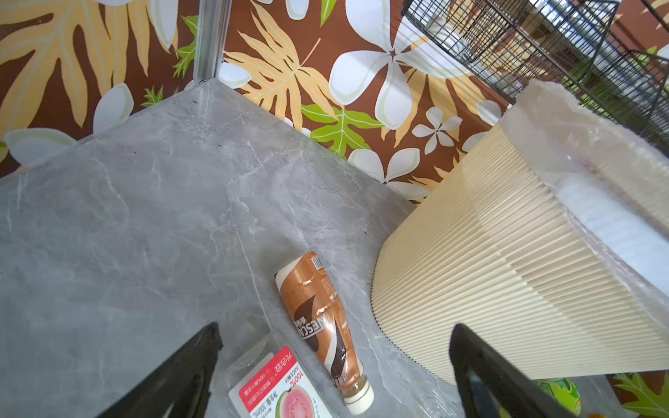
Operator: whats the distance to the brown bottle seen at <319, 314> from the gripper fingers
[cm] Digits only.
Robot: 16.5
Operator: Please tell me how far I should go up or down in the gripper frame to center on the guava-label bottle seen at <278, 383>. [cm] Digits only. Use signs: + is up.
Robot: -12.9
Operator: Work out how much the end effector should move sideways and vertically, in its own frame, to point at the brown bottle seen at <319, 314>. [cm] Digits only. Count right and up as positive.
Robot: (-1.5, -12.0)
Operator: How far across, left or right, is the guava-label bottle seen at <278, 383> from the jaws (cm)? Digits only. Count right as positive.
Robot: -4.6
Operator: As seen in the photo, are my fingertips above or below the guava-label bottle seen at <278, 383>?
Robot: above
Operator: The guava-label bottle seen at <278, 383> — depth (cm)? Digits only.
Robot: 20.0
